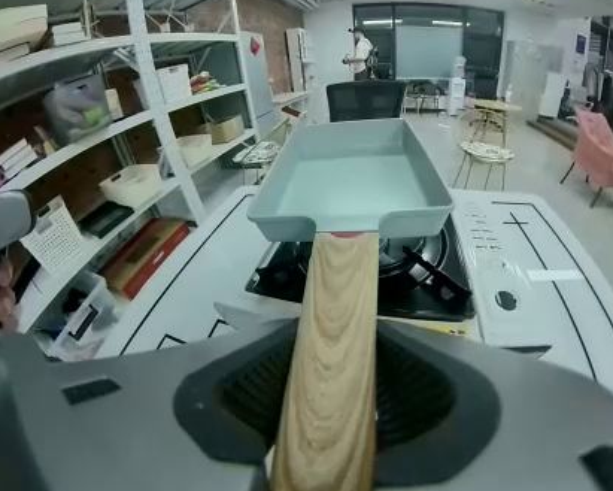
Question: How far back from the lens is the point at (x=169, y=232), in m?
Answer: Approx. 1.5 metres.

Question: What's the camera depth reading for the point at (x=178, y=203), in m?
Answer: Approx. 1.9 metres.

Question: Guess how far the point at (x=483, y=282) is from the lens. Answer in m.
Answer: Approx. 0.2 metres.

Question: Which is nearer in depth, the point at (x=302, y=75) or the point at (x=293, y=170)?
Answer: The point at (x=293, y=170).

Question: closer to camera: the point at (x=188, y=88) or the point at (x=334, y=64)?
Answer: The point at (x=188, y=88).

Question: Compute the norm of the vector from the point at (x=169, y=232) to the point at (x=178, y=203). Answer in m.
Answer: Approx. 0.5 metres.

Question: The point at (x=483, y=282) from the point at (x=293, y=170), distance, in m?
Answer: Approx. 0.2 metres.

